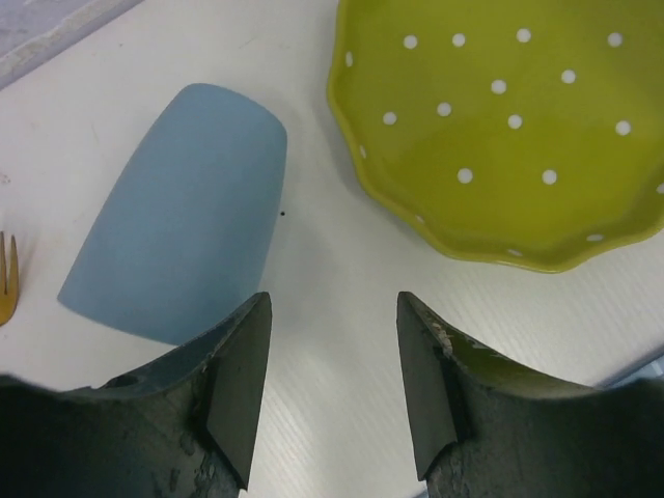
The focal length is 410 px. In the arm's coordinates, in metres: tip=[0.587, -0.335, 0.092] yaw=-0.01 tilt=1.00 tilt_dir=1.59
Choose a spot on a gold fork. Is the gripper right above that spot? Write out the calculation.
Gold fork: at (7, 285)
Spot straight below the gripper: (337, 299)
Gap right in the image ≈ -0.175 m
Gap up in the image ≈ 0.007 m
Image right, in the arm's axes = (cos(yaw), sin(yaw)) = (cos(-0.01), sin(-0.01)) = (1.000, -0.010)
Image up, in the arm's axes = (-sin(yaw), cos(yaw)) = (0.010, 1.000)
Move = gap right * image right + gap up * image up = -0.175 * (1.000, -0.010) + 0.007 * (0.010, 1.000) = (-0.175, 0.009) m
New position = tip + move = (0.587, -0.335) + (-0.175, 0.009) = (0.412, -0.326) m
Length of the move = sqrt((-0.175)^2 + 0.009^2) = 0.175 m
Lined up (within 0.02 m)? 0.175 >= 0.02, so no
